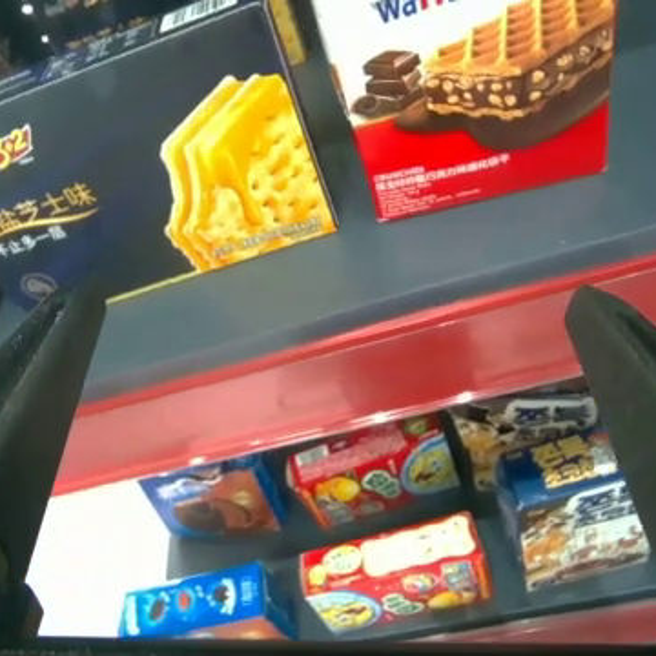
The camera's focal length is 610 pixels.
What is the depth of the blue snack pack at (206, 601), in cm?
53.5
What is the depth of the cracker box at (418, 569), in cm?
49.9
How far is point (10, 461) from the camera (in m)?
0.09
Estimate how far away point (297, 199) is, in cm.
26.7
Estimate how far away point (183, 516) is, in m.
0.63
